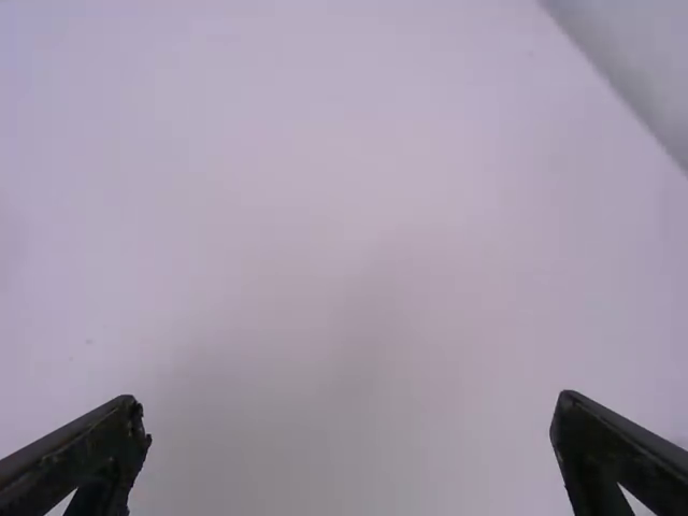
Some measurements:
Is distance camera to the spot at pixel (583,74) smaller than 400 mm? True or false?

True.

What's the depth of the spot at pixel (589,294) in this frame? Answer in millimeters. A rough figure will do.

271 mm.

The spot at pixel (417,115) — depth? Answer in millimeters. A rough figure will do.

260 mm.

